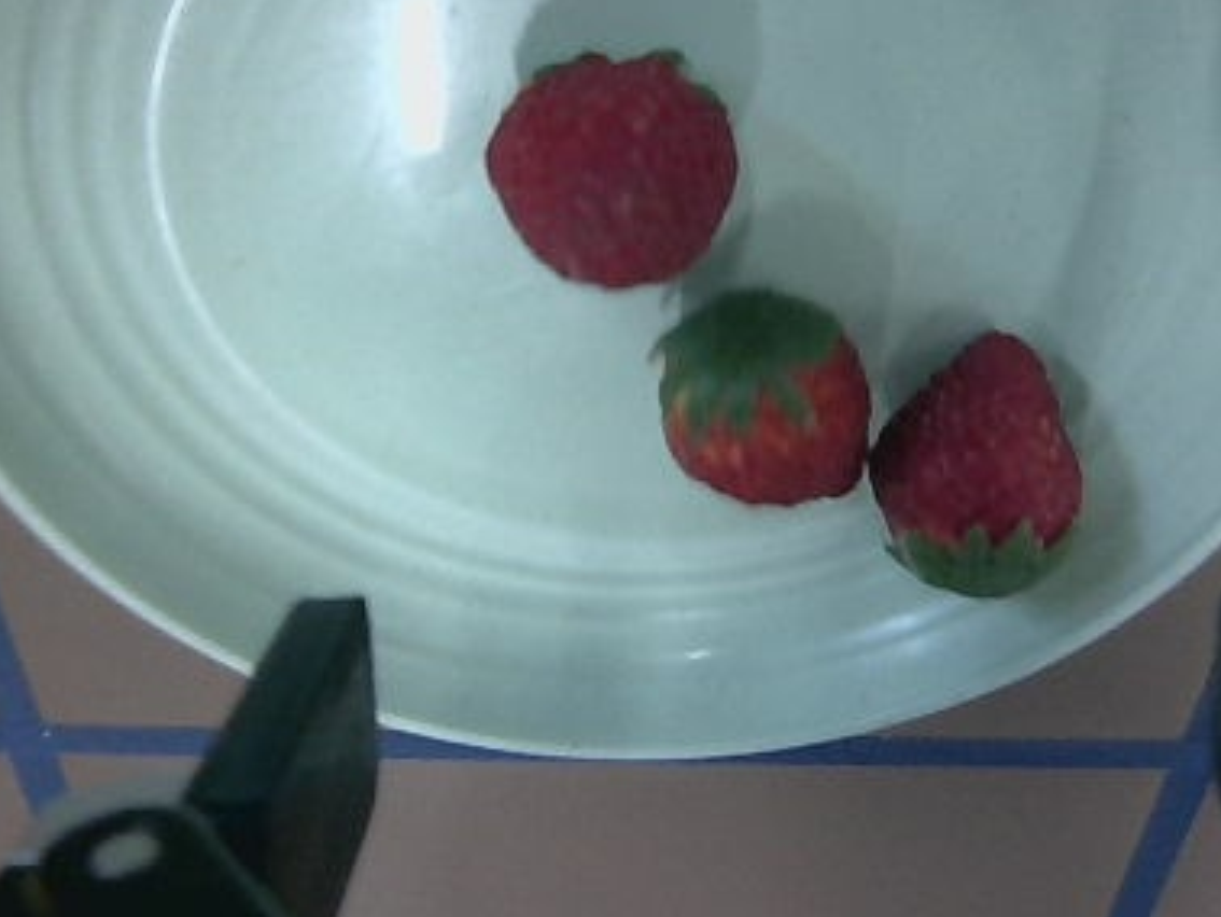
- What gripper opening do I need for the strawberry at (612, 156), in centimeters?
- 3 centimeters
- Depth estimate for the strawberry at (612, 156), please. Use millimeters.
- 182 millimeters
